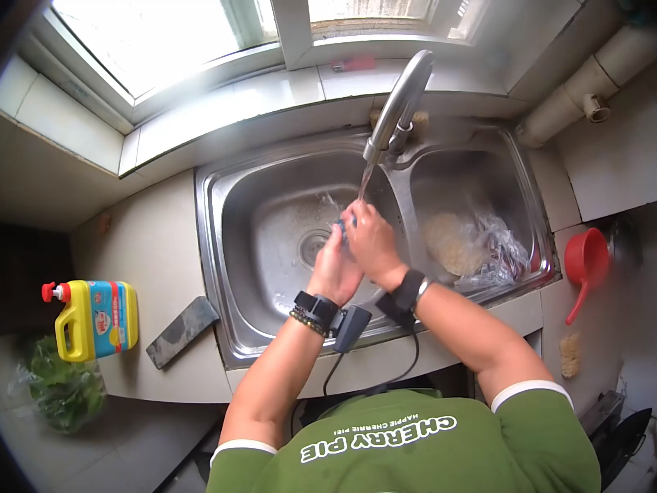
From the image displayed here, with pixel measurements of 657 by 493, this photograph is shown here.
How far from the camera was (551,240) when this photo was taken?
426mm

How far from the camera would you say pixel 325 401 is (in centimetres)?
50.9

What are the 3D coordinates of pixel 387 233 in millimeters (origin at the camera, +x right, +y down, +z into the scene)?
(88, -20, 369)

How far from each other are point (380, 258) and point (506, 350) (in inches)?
8.36

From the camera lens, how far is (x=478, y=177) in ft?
1.80

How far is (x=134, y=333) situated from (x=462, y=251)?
79.5 cm

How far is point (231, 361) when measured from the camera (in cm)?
42.6

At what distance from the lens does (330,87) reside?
38.3 cm

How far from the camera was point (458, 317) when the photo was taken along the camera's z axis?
0.28 metres

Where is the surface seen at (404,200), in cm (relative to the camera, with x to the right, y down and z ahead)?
(14.7, -8.9, 47.0)

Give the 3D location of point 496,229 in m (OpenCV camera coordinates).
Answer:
(0.376, -0.043, 0.478)

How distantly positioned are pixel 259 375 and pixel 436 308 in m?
0.24

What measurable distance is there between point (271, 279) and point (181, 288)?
241 mm

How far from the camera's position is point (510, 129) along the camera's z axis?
1.487ft

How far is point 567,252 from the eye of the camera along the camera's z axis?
0.39 metres

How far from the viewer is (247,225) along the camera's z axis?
593 millimetres
